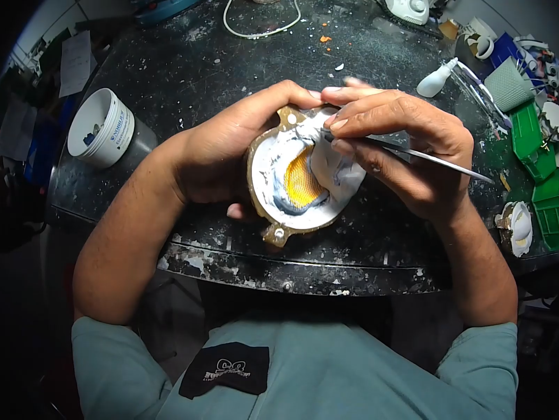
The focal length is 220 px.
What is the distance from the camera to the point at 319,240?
213 mm

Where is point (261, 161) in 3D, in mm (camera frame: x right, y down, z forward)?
(-12, -32, 139)

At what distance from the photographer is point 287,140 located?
0.15 metres

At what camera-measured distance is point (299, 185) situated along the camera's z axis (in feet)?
0.54

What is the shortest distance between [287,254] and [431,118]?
0.568ft

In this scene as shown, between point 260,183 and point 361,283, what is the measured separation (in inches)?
6.01

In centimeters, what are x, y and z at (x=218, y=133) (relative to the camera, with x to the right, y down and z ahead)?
(-4.0, -4.8, 12.7)

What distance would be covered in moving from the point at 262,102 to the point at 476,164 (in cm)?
32.6

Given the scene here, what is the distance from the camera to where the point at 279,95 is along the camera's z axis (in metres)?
0.13

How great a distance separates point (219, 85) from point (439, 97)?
33.1cm

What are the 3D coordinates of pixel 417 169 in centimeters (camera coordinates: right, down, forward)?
(8.8, -2.6, 11.6)

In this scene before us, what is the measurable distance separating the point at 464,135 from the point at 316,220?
129mm

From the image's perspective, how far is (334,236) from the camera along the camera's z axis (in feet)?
0.70

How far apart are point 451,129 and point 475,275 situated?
0.533 ft

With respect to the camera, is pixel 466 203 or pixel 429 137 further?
pixel 466 203

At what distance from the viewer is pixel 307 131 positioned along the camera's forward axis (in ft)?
0.51

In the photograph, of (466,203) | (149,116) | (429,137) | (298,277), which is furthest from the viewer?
(149,116)

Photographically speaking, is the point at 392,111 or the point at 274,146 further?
the point at 274,146

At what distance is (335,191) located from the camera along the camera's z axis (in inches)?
6.90

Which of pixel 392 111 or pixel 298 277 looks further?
pixel 298 277

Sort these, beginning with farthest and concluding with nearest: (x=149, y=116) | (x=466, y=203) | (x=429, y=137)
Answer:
(x=149, y=116) → (x=466, y=203) → (x=429, y=137)

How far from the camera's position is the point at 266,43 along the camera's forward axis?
0.800 feet

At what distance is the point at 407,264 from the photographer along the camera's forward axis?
209 millimetres
